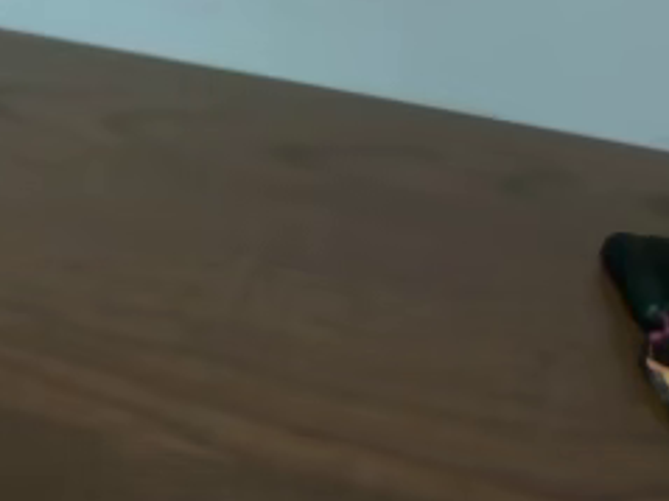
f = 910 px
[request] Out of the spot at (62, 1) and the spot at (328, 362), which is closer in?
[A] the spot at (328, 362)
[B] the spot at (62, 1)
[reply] A
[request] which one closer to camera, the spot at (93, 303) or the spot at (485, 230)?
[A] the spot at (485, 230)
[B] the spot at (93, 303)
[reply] B
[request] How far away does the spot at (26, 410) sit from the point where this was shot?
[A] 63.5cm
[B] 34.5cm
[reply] B
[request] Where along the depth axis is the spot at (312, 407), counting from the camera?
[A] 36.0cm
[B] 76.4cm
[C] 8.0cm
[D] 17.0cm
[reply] A
